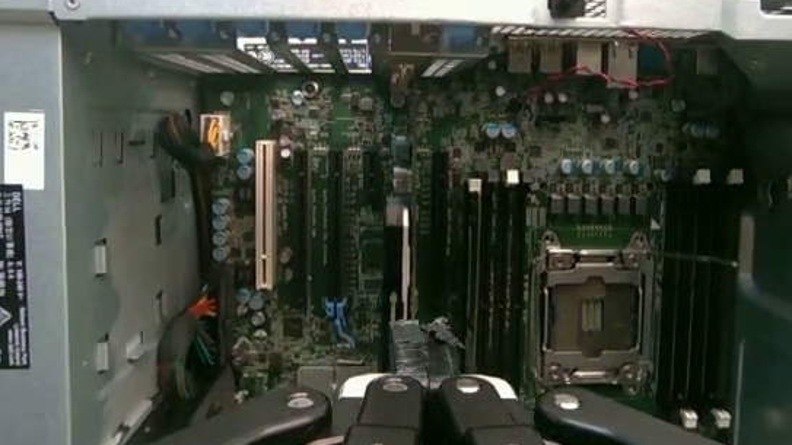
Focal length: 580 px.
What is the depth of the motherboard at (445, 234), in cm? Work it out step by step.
Physical size ≈ 27.6 cm
Endpoints: (211, 248), (668, 222)
Apparent size = √((668 − 211)² + (248 − 222)²) = 458 px
Distance from the camera = focal length × physical size ÷ apparent size = 580 × 27.6 ÷ 458 = 35.0 cm
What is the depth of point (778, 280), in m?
0.323
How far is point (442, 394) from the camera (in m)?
0.110
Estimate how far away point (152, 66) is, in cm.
26.7
